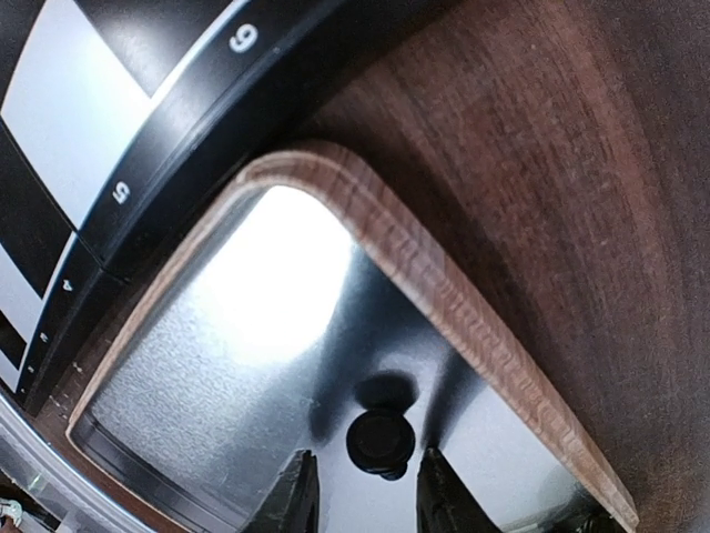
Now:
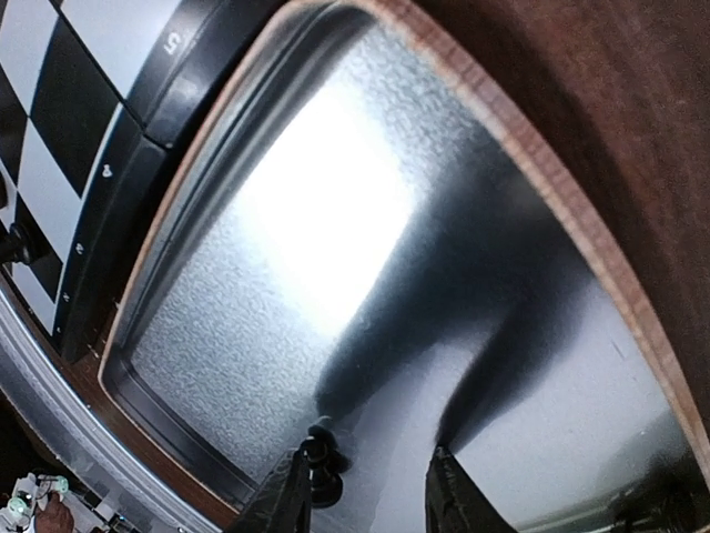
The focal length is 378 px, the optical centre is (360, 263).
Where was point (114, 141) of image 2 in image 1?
[71, 263]
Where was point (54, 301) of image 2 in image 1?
[18, 369]
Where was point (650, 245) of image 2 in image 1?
[561, 353]
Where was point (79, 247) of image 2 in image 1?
[43, 336]
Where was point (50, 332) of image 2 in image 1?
[14, 391]
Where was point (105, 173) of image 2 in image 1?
[66, 287]
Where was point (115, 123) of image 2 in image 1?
[71, 249]
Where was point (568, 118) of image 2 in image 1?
[494, 261]
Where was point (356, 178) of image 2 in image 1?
[300, 303]
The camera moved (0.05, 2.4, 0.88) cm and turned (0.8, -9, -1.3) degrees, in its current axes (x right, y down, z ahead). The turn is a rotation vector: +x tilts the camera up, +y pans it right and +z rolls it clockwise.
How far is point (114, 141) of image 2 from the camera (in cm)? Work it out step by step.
Same point in image 1: (71, 263)
Lens distortion: too large to triangulate
Estimated depth ≈ 6.1 cm
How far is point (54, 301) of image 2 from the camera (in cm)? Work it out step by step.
Same point in image 1: (18, 369)
Lens distortion: too large to triangulate
Estimated depth ≈ 10.5 cm
